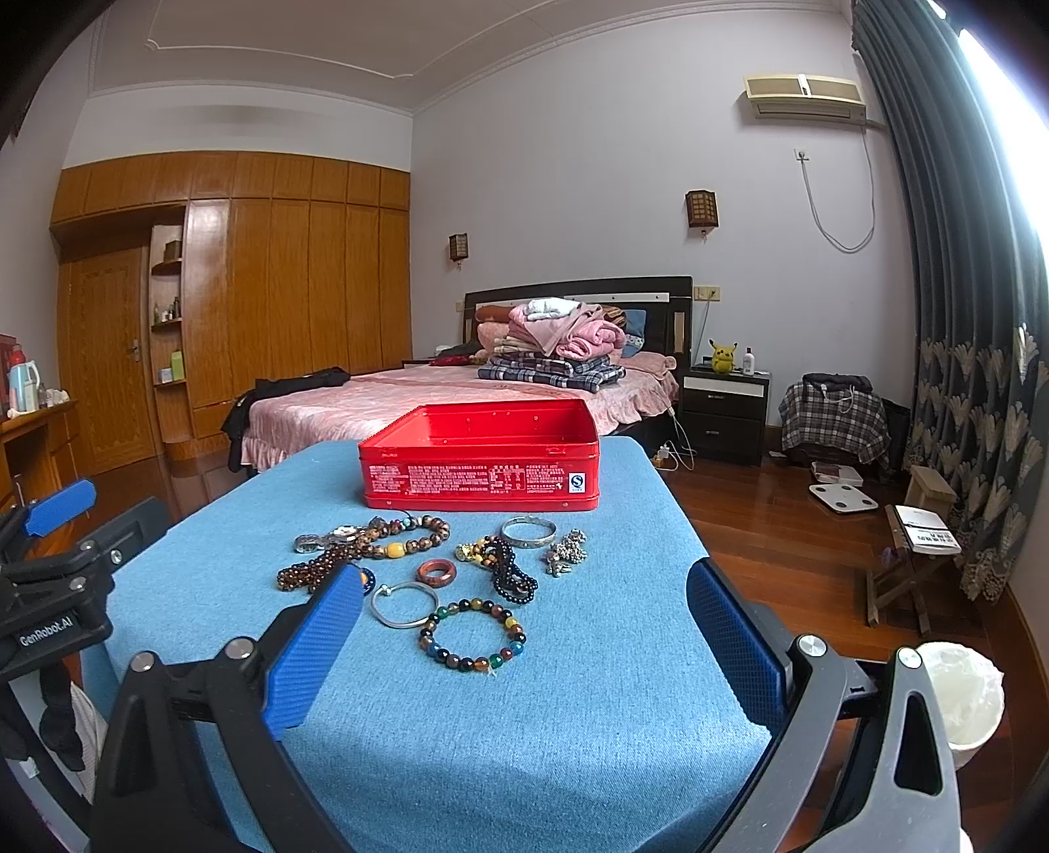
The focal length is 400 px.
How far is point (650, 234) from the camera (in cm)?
232.0
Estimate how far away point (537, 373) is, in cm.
166.0
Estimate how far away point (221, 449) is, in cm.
258.5
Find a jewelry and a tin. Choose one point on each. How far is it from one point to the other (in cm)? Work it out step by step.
Jewelry: pixel (472, 630), depth ≈ 22.9 cm
Tin: pixel (482, 476), depth ≈ 38.4 cm
Gap across the image ≈ 8.5 cm
Depth gap = 38.4 - 22.9 = 15.5 cm
Distance = sqrt(gap across the image^2 + depth gap^2) = sqrt(8.5^2 + 15.5^2) = 17.7 cm
